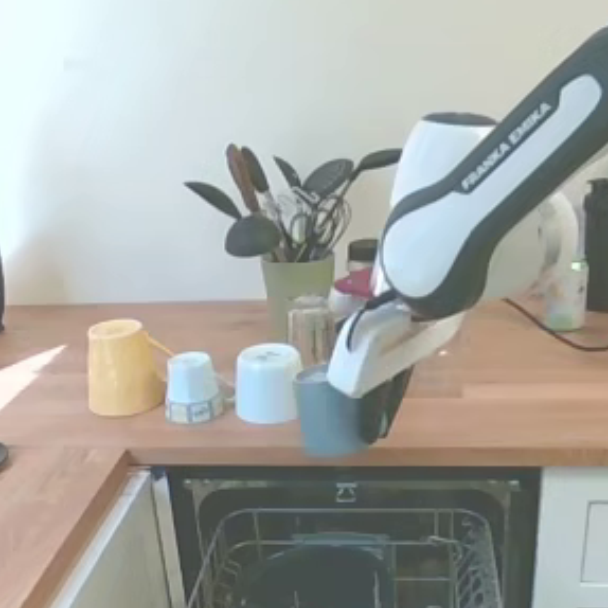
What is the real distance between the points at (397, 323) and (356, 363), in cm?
5.6
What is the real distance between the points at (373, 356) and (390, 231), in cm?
15.5
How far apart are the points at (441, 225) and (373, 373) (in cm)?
21.0
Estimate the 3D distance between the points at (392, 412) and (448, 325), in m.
0.110
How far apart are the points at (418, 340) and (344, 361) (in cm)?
10.4
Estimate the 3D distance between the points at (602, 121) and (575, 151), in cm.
2.4
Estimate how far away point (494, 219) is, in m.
0.598
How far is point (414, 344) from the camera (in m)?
0.848
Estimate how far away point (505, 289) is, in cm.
67.6
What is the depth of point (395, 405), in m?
0.907
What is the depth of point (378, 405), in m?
0.886
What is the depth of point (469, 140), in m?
0.708
